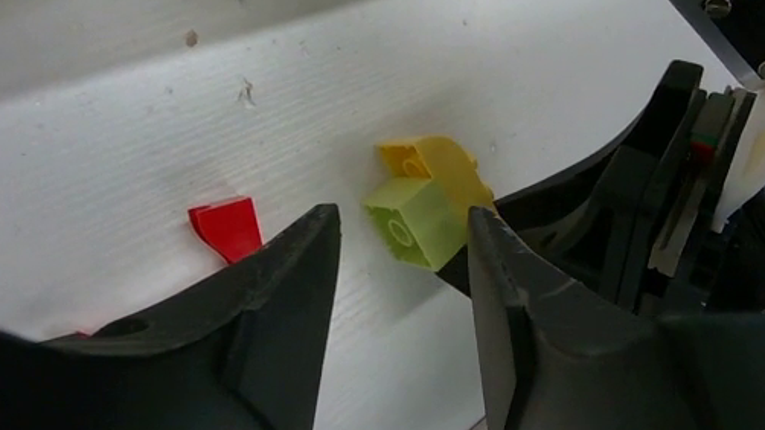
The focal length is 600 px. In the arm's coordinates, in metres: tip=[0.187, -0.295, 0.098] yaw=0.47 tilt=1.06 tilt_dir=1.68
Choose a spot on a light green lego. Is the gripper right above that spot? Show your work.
Light green lego: pixel (416, 220)
Spot straight below the gripper: (284, 209)
Error right in the image ≈ 0.042 m
Error up in the image ≈ -0.005 m
Image right, in the arm's axes = (cos(yaw), sin(yaw)) = (cos(0.47), sin(0.47)) = (0.892, 0.453)
Image up, in the arm's axes = (-sin(yaw), cos(yaw)) = (-0.453, 0.892)
Move = error right × image right + error up × image up = 0.042 × (0.892, 0.453) + (-0.005) × (-0.453, 0.892) = (0.040, 0.015) m
New position = tip + move = (0.187, -0.295) + (0.040, 0.015) = (0.227, -0.280) m
Length of the move = √(0.040² + 0.015²) = 0.043 m
Lined up (within 0.02 m)? 0.043 ≥ 0.02, so no
